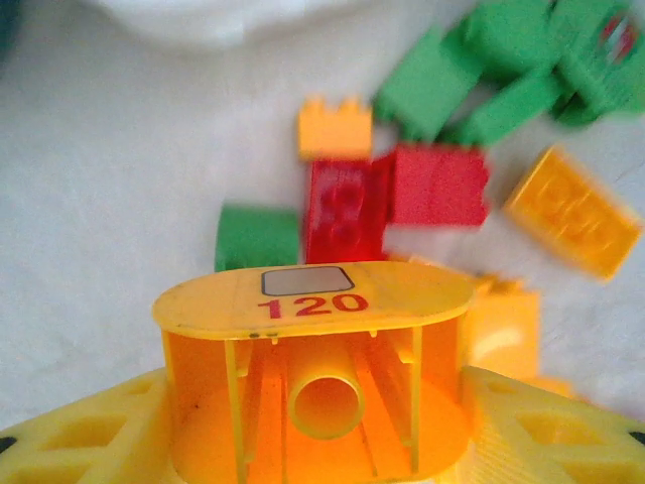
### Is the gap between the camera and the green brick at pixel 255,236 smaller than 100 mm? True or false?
false

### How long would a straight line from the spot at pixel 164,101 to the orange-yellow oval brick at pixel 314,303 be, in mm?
134

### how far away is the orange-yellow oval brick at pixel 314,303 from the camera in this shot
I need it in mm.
74

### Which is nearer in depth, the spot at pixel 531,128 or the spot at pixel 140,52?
spot at pixel 140,52

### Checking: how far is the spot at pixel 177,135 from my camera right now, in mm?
170

